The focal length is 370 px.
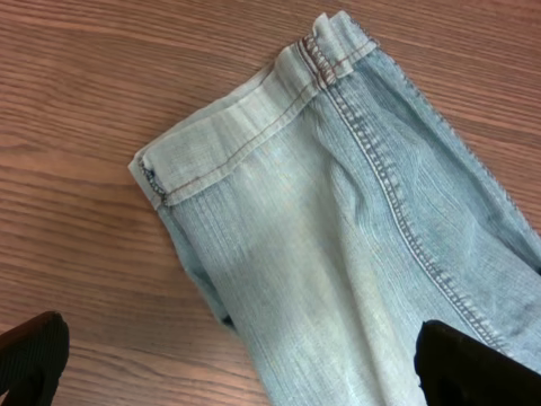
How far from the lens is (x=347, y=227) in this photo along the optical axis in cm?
26.6

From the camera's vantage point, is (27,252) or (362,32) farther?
(362,32)

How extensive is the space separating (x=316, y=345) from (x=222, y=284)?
0.080 metres

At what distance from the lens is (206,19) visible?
25.1 cm

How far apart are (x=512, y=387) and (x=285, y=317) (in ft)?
0.662

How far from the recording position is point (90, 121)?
241 millimetres

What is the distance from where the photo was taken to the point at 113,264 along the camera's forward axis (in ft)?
0.797

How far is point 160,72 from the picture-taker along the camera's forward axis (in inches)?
9.73

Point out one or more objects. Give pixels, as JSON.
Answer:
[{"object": "stitched band", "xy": [220, 147]}]

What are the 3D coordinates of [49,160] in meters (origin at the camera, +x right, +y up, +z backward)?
(-0.150, 0.029, -0.237)

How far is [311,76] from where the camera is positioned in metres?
0.261

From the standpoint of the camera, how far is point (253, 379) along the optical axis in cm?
25.7

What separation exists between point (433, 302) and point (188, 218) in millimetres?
187

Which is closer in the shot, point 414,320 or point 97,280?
point 97,280

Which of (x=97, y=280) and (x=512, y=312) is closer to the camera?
(x=97, y=280)

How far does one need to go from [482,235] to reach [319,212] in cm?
12.4

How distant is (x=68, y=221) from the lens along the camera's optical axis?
0.783 ft

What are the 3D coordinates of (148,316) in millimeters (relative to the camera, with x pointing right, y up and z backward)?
(-85, -78, -246)
